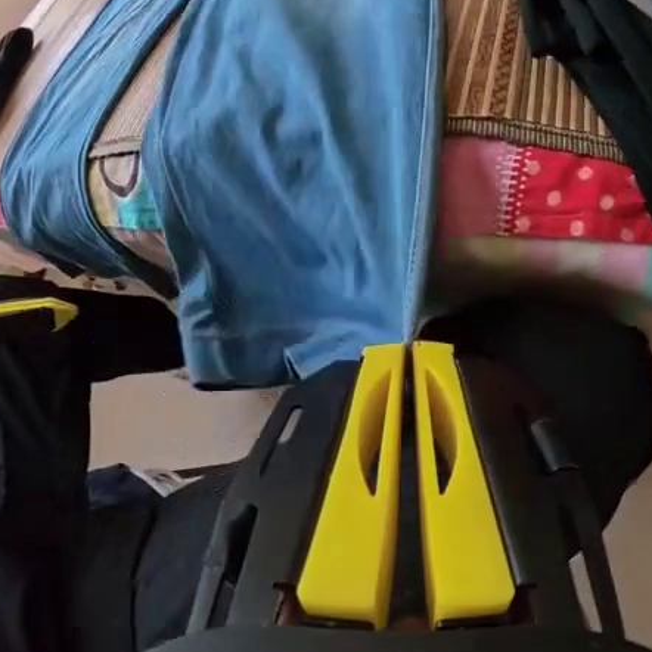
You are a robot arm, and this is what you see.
Pixel (108, 149) or pixel (455, 155), which one's closer?
Pixel (455, 155).

Please compare pixel (592, 59) and pixel (354, 80) and say which is nearer to the camera.
Pixel (592, 59).

Please report the distance between the lens and pixel (266, 74).
Roughly 25.9cm.

Which is closer to the camera if you compare pixel (348, 462) and pixel (50, 176)?
Pixel (348, 462).

